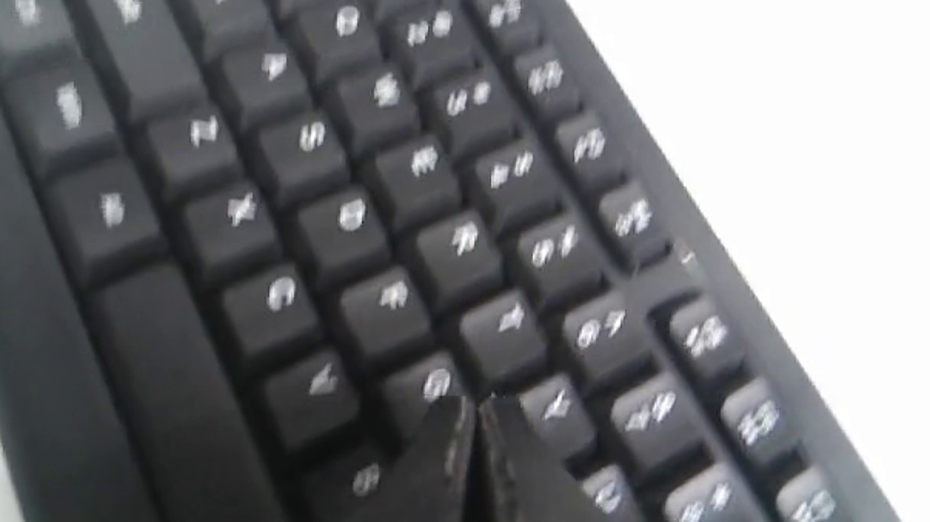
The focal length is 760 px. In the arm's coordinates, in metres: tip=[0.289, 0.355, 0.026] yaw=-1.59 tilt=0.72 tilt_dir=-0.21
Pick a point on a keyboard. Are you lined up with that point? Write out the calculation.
Keyboard: at (307, 190)
Where the gripper would land if lowered straight down: (454, 498)
Error right in the picture ≈ -0.031 m
Error up in the picture ≈ 0.059 m
Picture right, in the arm's axes = (cos(yaw), sin(yaw)) = (cos(-1.59), sin(-1.59)) = (-0.019, -1.000)
Picture up, in the arm's axes = (-sin(yaw), cos(yaw)) = (1.000, -0.019)
Move = error right × picture right + error up × picture up = -0.031 × (-0.019, -1.000) + 0.059 × (1.000, -0.019) = (0.060, 0.030) m
Target = tip + move = (0.289, 0.355) + (0.060, 0.030) = (0.349, 0.385) m
Distance to move = √(0.060² + 0.030²) = 0.067 m
Lined up (within 0.02 m)? 0.067 ≥ 0.02, so no
